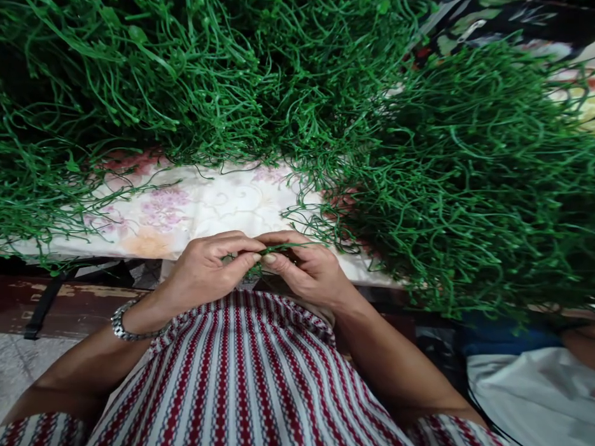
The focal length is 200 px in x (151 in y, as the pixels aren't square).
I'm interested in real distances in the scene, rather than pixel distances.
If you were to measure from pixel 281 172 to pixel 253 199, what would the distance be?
7.7 centimetres

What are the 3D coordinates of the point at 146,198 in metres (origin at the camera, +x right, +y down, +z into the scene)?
(-0.220, -0.048, 0.246)

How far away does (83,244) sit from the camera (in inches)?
7.94

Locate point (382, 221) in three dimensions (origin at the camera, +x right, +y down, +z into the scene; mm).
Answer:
(97, -3, 289)

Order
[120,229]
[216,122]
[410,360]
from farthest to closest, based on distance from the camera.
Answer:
1. [410,360]
2. [120,229]
3. [216,122]

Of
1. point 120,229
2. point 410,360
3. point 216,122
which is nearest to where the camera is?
point 216,122

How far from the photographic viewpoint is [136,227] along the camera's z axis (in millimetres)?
229

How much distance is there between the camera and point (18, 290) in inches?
13.18

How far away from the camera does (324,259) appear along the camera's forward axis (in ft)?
0.669

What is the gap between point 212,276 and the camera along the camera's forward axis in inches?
6.00

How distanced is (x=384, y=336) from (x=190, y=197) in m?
0.313

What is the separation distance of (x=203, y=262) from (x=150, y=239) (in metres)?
0.146

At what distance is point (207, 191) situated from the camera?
0.910 feet

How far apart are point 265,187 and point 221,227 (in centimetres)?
10.8

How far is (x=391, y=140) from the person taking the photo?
36.2 centimetres

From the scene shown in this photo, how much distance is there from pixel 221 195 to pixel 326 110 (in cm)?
20.9

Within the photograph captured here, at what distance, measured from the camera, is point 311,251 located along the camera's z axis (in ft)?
0.662

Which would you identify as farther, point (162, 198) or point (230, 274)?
point (162, 198)

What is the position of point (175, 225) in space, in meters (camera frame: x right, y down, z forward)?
(-0.170, 0.006, 0.248)

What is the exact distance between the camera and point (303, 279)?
7.88 inches

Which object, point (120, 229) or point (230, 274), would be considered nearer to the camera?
point (230, 274)

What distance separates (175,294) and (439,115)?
41.1 cm
